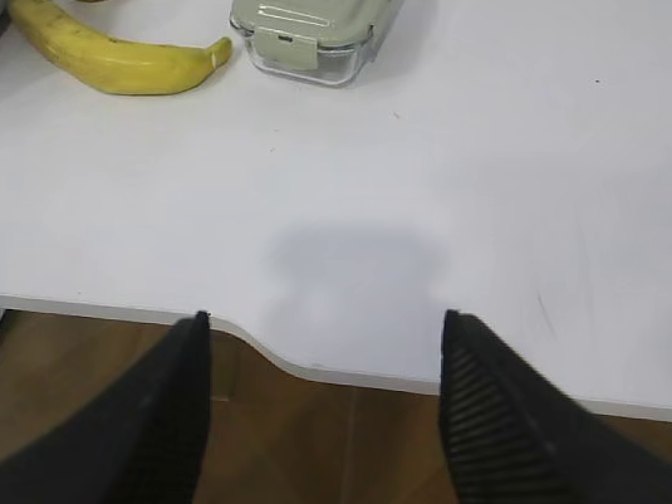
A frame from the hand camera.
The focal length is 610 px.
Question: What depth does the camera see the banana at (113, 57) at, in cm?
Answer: 42.9 cm

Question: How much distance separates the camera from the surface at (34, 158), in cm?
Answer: 43.0 cm

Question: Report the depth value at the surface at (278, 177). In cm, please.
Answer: 41.4 cm

